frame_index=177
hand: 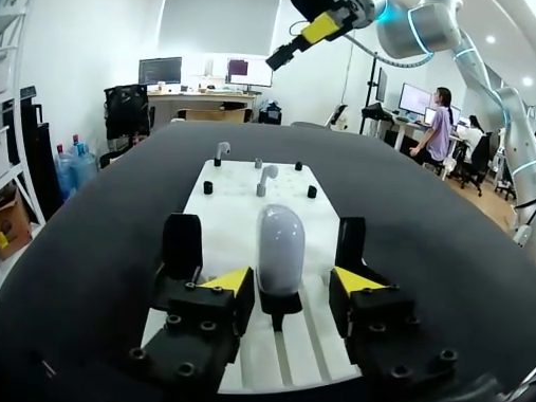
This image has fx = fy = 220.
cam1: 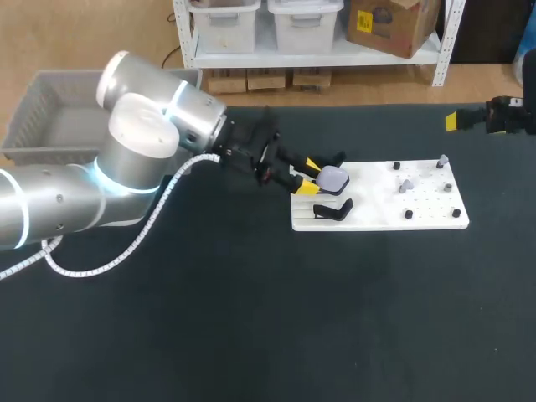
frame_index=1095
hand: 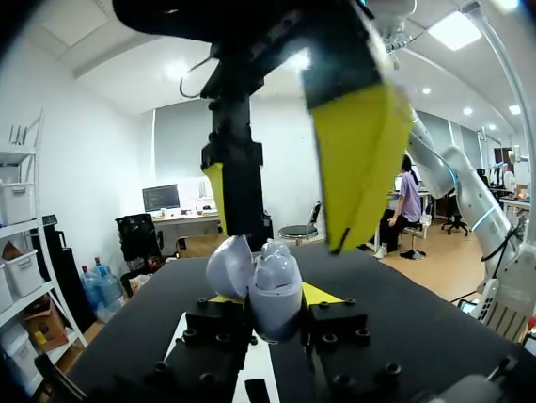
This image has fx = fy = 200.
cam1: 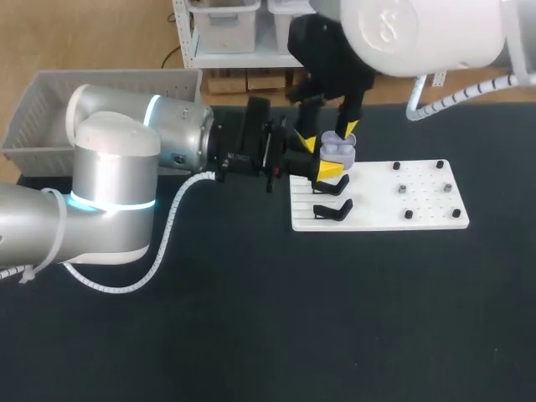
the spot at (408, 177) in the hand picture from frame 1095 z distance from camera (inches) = 69.1
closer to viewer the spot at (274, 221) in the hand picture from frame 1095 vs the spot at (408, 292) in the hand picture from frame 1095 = spot at (408, 292) in the hand picture from frame 1095
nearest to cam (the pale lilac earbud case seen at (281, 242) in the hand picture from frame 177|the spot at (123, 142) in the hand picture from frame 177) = pale lilac earbud case seen at (281, 242) in the hand picture from frame 177
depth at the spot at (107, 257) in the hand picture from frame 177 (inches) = 5.9
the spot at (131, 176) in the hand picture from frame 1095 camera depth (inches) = 98.2
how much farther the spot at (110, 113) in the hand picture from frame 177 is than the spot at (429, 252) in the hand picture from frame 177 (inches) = 51.5
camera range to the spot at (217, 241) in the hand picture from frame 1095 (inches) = 52.6
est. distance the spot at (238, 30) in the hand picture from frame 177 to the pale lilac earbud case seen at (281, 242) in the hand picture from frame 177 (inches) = 115.8
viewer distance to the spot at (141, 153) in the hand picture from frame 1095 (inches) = 106.1
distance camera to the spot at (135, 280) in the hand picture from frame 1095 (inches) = 55.8
